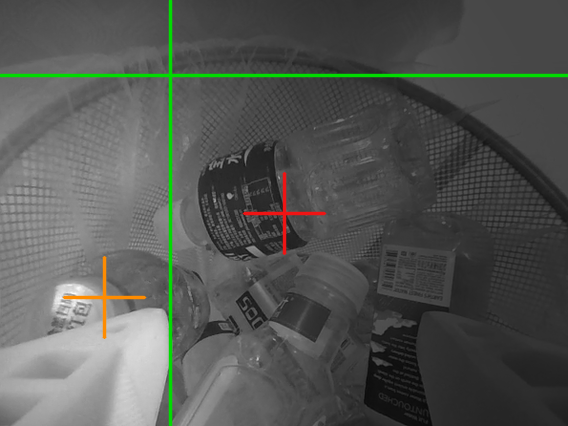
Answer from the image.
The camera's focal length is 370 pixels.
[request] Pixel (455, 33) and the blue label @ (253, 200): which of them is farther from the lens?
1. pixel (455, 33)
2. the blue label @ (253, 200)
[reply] 1
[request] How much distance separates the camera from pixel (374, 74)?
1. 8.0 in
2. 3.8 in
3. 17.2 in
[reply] 1
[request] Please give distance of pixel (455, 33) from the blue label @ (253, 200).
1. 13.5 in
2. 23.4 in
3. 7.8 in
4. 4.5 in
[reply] 3
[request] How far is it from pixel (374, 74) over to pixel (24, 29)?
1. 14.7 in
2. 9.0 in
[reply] 2
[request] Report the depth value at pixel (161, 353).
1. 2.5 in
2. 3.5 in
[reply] 2
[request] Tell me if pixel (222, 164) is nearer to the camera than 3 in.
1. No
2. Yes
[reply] 1
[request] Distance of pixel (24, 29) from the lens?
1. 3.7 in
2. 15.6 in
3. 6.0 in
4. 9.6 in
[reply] 4
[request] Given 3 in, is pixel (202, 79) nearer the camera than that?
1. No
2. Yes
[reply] 1
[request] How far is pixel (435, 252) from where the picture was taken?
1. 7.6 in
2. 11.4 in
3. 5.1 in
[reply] 1
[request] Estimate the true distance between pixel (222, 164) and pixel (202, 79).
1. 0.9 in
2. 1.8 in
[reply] 2
